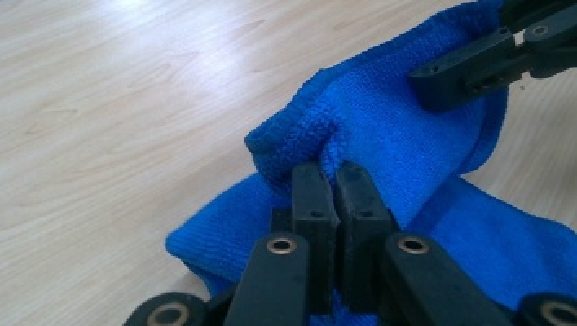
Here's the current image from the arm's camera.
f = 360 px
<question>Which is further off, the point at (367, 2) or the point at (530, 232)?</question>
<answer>the point at (367, 2)</answer>
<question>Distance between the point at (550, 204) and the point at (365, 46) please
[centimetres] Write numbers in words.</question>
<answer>eighteen centimetres</answer>
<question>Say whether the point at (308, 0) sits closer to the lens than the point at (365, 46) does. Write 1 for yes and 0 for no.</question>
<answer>0</answer>
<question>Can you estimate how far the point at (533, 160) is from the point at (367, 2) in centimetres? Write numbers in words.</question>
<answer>twenty-one centimetres</answer>
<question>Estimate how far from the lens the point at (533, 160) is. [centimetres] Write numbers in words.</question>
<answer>twenty-two centimetres</answer>
